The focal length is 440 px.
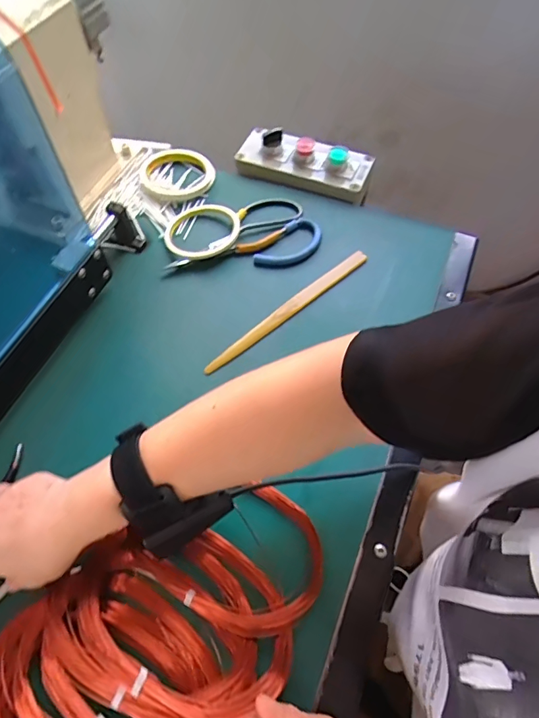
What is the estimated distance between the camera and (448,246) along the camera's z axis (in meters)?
0.52

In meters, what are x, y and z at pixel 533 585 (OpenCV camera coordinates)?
(0.129, 0.111, 0.215)

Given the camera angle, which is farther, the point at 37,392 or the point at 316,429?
the point at 37,392

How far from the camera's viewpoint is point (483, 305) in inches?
9.68

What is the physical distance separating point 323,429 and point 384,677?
324mm

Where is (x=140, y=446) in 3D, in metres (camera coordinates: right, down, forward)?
(-0.085, 0.058, 0.289)

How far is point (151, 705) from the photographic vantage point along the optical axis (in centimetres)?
28.7

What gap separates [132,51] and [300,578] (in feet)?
4.53

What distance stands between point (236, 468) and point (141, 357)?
0.888 feet

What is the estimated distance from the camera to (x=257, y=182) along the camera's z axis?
1.911 ft

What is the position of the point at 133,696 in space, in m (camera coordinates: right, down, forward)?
(-0.089, 0.220, 0.287)

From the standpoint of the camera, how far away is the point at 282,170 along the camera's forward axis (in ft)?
1.89

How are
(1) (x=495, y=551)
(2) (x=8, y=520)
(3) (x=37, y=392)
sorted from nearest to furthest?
(1) (x=495, y=551), (2) (x=8, y=520), (3) (x=37, y=392)

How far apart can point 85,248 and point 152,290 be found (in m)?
0.09

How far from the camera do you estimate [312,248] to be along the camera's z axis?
0.52 metres

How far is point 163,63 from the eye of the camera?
1.32 metres

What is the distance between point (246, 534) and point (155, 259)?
31.8 centimetres

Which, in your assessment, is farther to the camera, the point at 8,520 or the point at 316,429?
the point at 8,520

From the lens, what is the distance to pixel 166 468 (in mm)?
275

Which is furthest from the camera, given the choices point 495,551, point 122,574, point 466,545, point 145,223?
point 145,223

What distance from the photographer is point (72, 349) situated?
0.46m

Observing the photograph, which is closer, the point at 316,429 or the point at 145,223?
the point at 316,429

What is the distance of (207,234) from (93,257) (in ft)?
0.48
